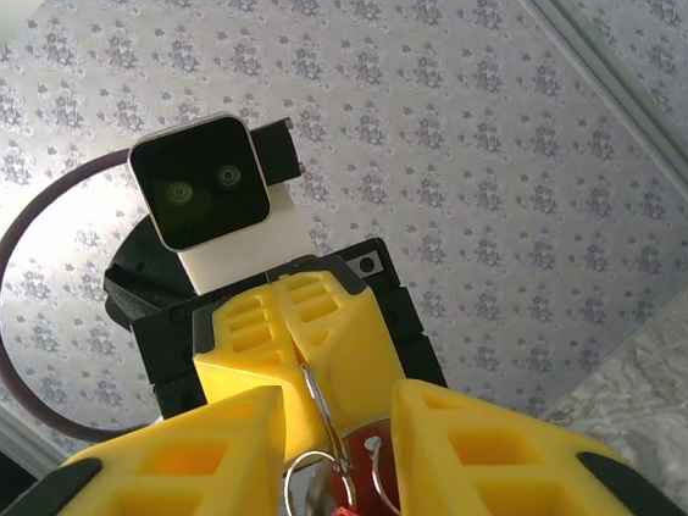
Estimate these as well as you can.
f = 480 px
Prompt: For the key at (364, 467), give the up-or-down offset from the gripper's boresight in the wrist image.
[A] up: 3.7 centimeters
[B] down: 3.7 centimeters
Response: B

Prompt: How far forward of the tool tip is the key at (364, 467), along the tool axis?
Response: 1.4 centimeters

Prompt: how much do we shift the wrist sideways to center the fingers on the key at (364, 467)
Response: right: 0.7 centimeters

